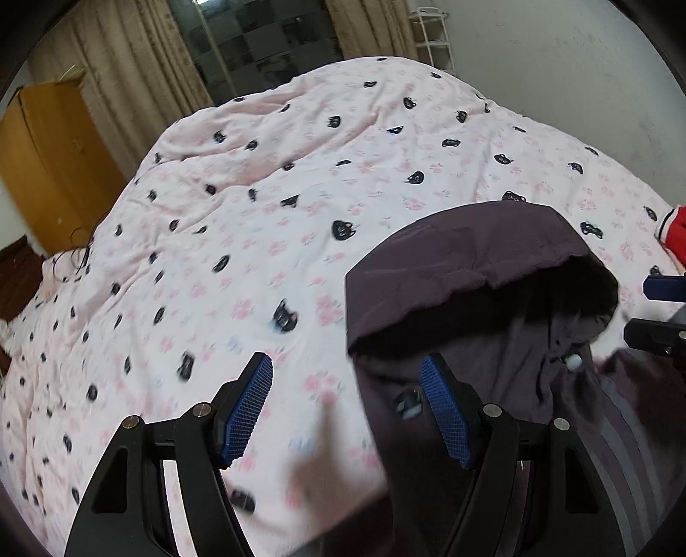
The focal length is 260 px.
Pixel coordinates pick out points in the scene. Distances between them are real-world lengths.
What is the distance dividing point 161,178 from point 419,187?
1.897 feet

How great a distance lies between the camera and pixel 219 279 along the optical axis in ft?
1.030

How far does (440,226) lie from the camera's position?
0.504 ft

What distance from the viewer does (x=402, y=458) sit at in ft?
0.394

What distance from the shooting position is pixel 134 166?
1.234 m

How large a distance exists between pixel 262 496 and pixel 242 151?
562 millimetres

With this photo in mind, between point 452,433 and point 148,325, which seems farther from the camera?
point 148,325

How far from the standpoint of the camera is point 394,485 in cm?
11.0

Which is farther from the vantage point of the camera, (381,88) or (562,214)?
(381,88)

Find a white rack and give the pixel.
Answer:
[433,38]

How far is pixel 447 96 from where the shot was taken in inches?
17.07

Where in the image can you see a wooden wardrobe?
[46,163]

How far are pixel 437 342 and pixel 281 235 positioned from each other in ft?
0.785

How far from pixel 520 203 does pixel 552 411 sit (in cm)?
13.2

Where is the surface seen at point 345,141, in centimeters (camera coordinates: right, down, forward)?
(0.2, -28.8, 45.3)

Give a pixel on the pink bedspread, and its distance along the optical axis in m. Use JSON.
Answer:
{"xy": [257, 214], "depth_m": 0.387}

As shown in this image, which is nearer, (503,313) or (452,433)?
(452,433)

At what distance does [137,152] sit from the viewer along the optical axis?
1.178 m

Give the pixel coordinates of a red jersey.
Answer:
(673, 231)

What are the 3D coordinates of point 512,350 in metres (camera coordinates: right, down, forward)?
(0.109, 0.039, 0.143)

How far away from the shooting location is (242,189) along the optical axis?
0.457 m
